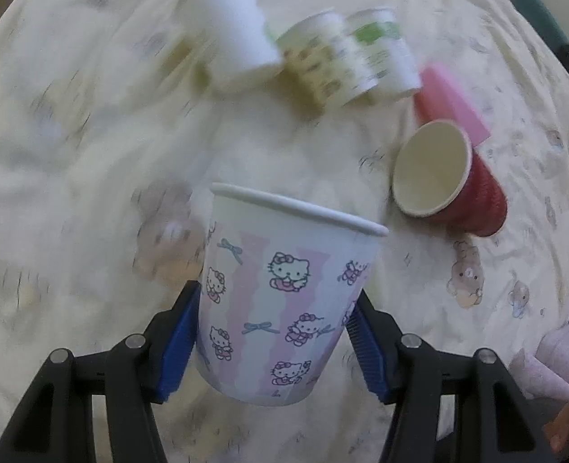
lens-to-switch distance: Not in the image
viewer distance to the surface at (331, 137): 22.3 centimeters
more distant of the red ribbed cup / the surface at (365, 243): The red ribbed cup
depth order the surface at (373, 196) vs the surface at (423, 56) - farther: The surface at (423, 56)
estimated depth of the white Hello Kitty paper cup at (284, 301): 7.8 centimeters
